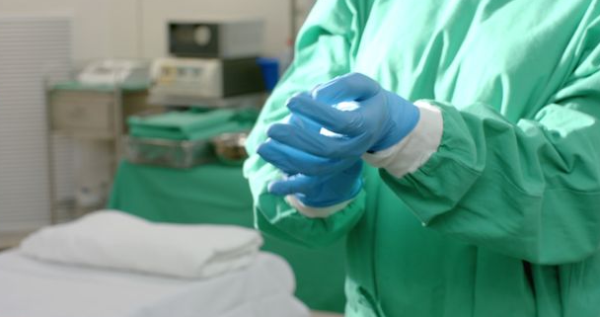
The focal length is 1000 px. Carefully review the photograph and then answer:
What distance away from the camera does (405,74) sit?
1208 mm

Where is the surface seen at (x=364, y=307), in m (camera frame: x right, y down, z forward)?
(0.08, 0.19, 1.26)

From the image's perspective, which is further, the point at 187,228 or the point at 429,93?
the point at 187,228

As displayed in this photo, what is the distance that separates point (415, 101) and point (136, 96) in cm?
301

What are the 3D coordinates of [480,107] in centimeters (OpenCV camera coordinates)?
(18, -5, 102)

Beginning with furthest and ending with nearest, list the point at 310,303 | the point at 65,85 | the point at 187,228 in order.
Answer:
1. the point at 65,85
2. the point at 310,303
3. the point at 187,228

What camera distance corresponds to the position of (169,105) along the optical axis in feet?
12.6

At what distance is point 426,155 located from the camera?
3.18ft

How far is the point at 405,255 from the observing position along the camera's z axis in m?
1.21

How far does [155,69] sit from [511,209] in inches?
114

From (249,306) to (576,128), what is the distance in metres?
1.30

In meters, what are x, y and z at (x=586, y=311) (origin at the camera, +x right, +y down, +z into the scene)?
(0.32, 0.17, 1.12)

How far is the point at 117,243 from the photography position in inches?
87.9

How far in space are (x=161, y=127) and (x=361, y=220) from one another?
226cm

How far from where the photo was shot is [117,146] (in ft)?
13.1

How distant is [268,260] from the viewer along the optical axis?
7.62 ft

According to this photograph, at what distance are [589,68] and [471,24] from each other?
0.18 m

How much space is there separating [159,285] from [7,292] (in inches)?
12.1

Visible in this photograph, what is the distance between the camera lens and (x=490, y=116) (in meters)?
1.00

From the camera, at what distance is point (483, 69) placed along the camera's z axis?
113 centimetres

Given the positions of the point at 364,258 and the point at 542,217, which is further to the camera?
the point at 364,258

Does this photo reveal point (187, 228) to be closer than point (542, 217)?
No

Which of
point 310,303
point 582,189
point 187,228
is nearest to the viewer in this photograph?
point 582,189
